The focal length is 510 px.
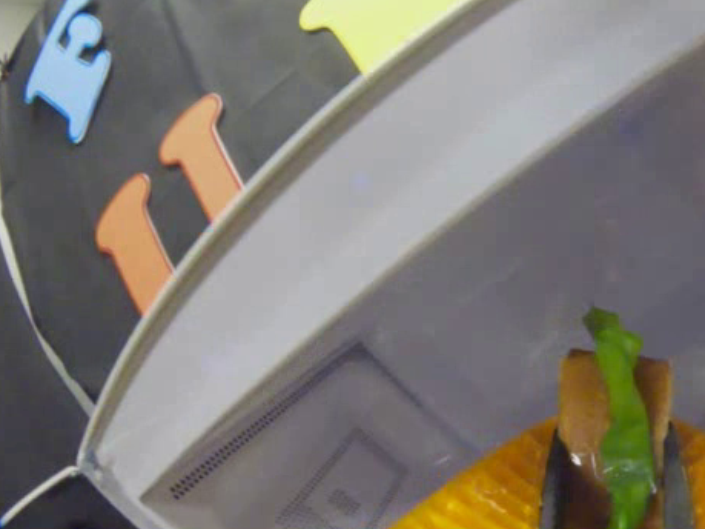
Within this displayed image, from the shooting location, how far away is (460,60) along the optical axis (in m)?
0.07

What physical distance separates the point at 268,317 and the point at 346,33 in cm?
53.9

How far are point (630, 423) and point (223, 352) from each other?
101 millimetres

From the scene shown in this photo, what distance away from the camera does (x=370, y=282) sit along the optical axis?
0.300ft

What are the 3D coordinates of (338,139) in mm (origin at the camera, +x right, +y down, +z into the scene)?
(-4, -25, 86)

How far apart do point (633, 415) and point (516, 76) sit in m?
0.09

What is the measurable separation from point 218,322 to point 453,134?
7.2 centimetres

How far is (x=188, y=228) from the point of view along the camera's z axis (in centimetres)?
63.3

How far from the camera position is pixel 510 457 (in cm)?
11.6

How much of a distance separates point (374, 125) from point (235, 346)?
0.212 feet

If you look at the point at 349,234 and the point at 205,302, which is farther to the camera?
the point at 205,302

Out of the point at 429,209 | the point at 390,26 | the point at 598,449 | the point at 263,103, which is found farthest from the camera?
the point at 263,103

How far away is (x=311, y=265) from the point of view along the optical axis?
0.10 meters

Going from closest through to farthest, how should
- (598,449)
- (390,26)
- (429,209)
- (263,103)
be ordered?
(429,209) → (598,449) → (390,26) → (263,103)

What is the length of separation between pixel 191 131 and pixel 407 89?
24.43 inches

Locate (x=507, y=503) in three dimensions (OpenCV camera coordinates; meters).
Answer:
(0.028, 0.061, 0.095)

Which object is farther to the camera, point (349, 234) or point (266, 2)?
point (266, 2)

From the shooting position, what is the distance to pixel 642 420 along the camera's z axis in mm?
99

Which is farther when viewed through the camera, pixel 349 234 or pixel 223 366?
pixel 223 366

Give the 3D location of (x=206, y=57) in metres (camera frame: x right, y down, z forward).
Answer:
(-0.242, -0.301, 0.623)

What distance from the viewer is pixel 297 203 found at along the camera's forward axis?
9.4cm

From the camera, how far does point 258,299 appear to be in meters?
0.10

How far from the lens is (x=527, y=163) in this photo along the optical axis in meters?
0.07
